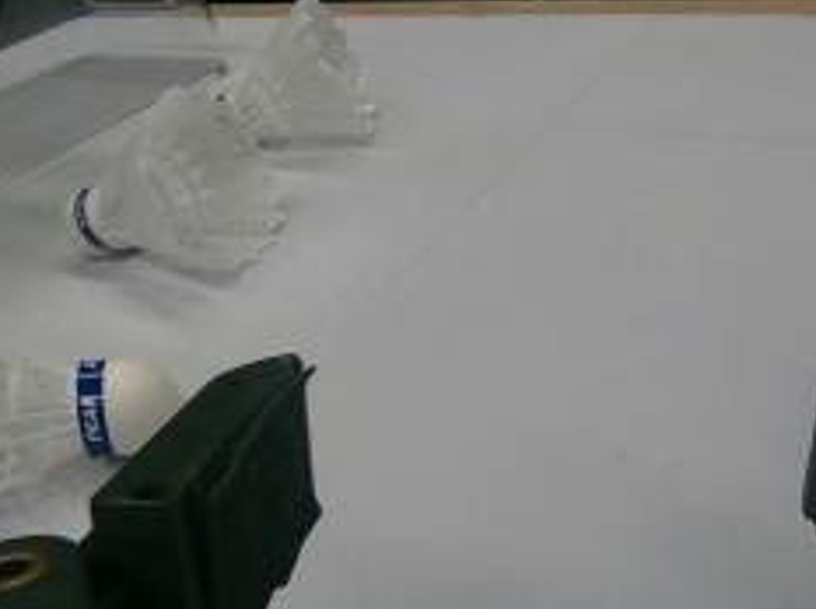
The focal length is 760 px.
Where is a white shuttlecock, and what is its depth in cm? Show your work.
Pixel: (183, 204)
Opposite edges: (147, 250), (251, 127)
Size in pixels = √((251 - 147)² + (250 - 127)²) = 161 px
Physical size ≈ 6.0 cm
Distance from the camera = focal length · physical size / size in pixels = 760 · 6.0 / 161 = 28.3 cm
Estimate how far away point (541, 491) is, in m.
0.17
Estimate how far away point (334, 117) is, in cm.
34.3
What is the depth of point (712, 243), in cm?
24.4
